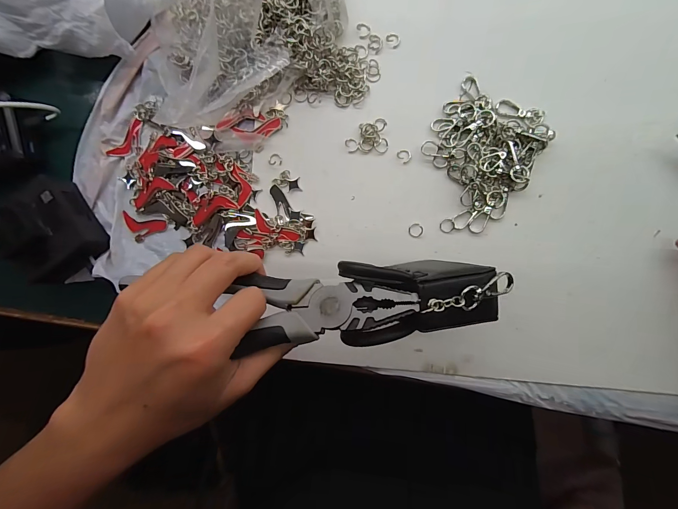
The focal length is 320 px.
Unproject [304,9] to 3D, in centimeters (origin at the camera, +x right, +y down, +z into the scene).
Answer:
(-2.9, -20.5, 26.6)

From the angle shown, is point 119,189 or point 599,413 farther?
point 119,189

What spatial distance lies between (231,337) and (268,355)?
3.7 centimetres

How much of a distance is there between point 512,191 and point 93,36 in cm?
37.8

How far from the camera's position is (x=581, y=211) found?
0.277 meters

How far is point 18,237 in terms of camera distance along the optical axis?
0.896 ft

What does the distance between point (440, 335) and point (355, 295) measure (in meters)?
0.135

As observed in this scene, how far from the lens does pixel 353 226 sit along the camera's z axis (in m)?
0.292

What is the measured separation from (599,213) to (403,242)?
0.171m

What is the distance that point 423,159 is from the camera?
0.283m

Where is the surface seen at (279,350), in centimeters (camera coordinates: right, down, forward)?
(-3.7, 6.0, 19.9)

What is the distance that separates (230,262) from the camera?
18.3 cm

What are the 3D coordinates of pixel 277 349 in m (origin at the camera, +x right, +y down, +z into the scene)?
(-0.038, 0.060, 0.199)

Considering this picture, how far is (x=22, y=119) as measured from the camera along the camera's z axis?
307mm

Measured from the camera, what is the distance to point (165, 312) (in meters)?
0.157

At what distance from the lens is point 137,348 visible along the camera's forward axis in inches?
6.23

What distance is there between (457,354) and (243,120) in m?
0.291

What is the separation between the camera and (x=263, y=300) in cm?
18.9

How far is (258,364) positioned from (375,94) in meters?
0.246
